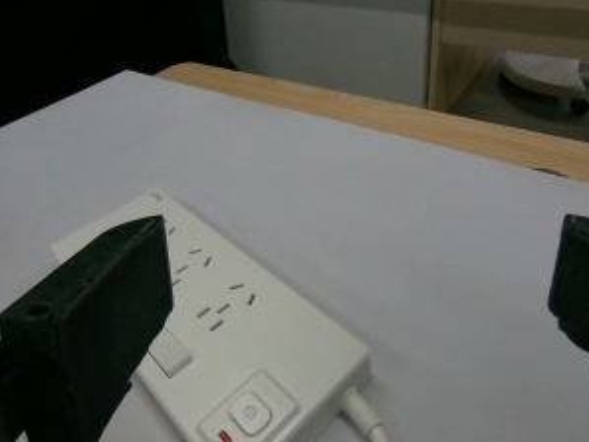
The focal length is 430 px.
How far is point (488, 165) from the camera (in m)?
0.354
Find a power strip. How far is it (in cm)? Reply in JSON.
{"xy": [250, 367], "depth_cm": 20.3}
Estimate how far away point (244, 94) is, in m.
0.550
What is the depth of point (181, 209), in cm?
30.4
